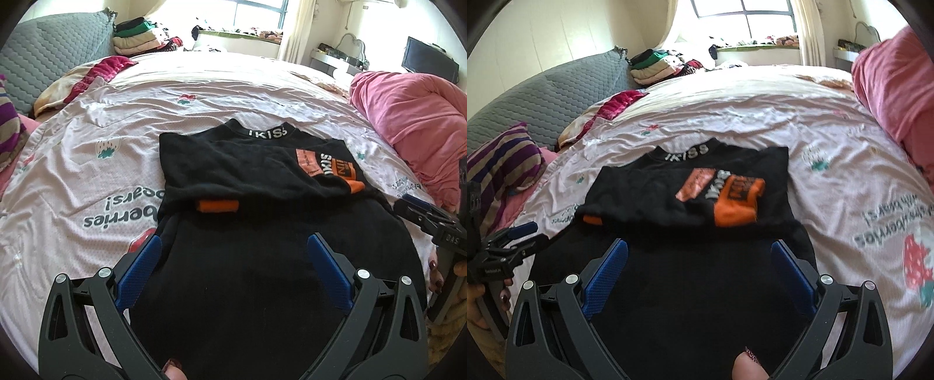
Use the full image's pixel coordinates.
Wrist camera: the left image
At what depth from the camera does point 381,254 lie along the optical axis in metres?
0.184

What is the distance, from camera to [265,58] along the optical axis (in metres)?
1.359

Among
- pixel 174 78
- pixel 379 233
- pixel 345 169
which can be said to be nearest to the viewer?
pixel 379 233

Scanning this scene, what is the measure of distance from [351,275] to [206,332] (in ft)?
0.397

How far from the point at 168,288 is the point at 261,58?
5.647 ft

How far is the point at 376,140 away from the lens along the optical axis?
1.640 feet

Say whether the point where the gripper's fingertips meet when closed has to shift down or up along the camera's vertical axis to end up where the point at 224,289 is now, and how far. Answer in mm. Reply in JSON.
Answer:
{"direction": "down", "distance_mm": 56}

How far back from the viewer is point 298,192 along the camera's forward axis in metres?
0.235

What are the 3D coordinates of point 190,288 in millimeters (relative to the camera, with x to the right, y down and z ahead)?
(-36, 87, 133)

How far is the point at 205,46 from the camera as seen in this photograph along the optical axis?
6.197ft

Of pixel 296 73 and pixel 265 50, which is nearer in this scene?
pixel 296 73

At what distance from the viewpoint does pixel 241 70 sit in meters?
0.812

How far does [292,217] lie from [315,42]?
3.404m

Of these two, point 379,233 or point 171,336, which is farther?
point 379,233

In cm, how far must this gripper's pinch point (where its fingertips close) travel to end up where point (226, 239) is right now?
6.1

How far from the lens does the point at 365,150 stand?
15.78 inches

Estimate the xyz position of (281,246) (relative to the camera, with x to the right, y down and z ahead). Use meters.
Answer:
(0.054, 0.067, 0.189)

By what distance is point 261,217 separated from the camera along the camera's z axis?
0.222 m

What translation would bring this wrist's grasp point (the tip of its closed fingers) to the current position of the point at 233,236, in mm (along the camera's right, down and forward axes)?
(1, 20, 62)

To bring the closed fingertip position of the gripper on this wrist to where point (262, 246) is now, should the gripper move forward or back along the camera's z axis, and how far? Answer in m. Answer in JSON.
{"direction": "forward", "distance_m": 0.055}

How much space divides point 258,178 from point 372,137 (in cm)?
57.5

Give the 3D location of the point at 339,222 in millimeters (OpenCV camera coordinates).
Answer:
(154, 52, 224)

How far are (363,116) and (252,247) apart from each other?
0.828 m

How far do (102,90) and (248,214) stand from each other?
0.639m

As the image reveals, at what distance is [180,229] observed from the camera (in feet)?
0.598

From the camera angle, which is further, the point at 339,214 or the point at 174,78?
the point at 174,78

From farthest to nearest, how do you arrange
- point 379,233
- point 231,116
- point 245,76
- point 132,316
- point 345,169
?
point 245,76
point 231,116
point 345,169
point 379,233
point 132,316
